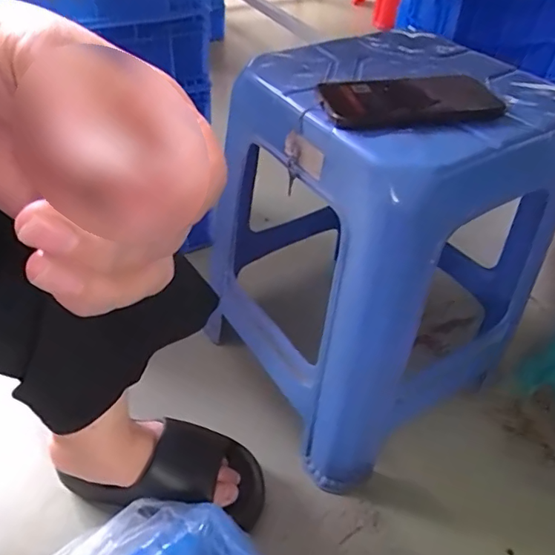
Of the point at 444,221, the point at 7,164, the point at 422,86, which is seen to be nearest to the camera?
the point at 7,164

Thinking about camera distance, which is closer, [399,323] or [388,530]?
[399,323]

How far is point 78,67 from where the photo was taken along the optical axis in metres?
0.15

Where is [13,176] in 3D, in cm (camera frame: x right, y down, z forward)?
(-9.7, -3.7, 18.3)

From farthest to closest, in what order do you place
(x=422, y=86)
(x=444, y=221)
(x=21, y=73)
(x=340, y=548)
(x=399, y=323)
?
(x=340, y=548), (x=399, y=323), (x=422, y=86), (x=444, y=221), (x=21, y=73)

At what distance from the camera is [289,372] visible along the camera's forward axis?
595mm

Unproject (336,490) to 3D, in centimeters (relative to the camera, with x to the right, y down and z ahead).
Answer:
(7.5, 27.0, 62.1)

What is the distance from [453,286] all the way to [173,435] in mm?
530

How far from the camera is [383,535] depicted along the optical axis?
59.2 centimetres

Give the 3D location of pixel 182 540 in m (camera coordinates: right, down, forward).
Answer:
(-0.092, 0.254, 0.473)

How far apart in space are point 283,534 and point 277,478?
66 mm

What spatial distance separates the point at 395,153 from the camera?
39.3cm

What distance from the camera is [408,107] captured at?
1.413 ft

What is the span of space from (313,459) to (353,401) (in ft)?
0.36

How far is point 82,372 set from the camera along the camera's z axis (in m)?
0.45

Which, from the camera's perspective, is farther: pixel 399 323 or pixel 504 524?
pixel 504 524

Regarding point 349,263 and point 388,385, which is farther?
point 388,385

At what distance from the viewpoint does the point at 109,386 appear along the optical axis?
0.46 m

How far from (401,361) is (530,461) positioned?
29.5 cm

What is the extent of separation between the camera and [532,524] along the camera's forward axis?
23.79 inches

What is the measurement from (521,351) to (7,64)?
0.83m

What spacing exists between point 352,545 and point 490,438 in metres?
0.26

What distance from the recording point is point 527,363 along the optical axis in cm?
76.1
